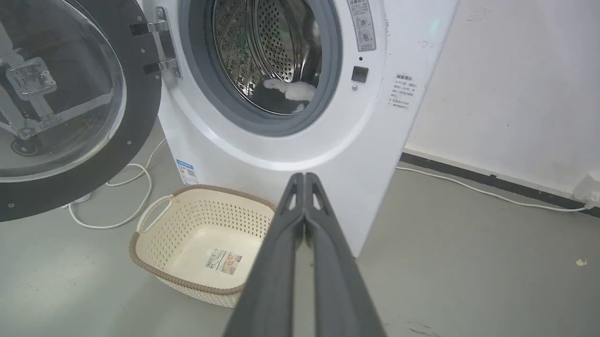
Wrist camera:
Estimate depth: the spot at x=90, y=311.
50.3 centimetres
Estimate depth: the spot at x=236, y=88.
58.7 centimetres
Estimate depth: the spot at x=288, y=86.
63.2 centimetres
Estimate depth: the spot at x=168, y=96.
56.6 centimetres
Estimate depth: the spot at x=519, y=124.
72.0 centimetres
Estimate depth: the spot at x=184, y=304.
52.7 centimetres
